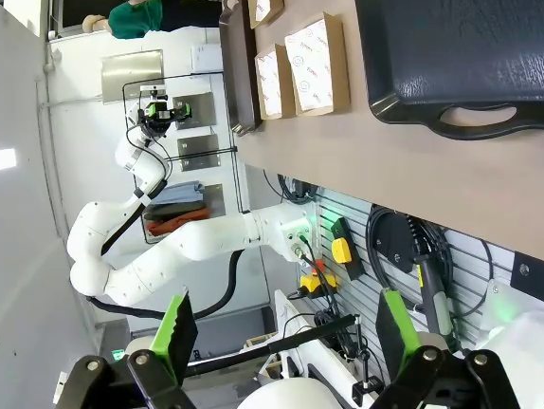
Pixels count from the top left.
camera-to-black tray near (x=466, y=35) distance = 0.8 ft.
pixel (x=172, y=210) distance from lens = 13.8 ft.
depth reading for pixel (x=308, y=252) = 3.3 ft.
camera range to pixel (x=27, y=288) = 8.5 ft.
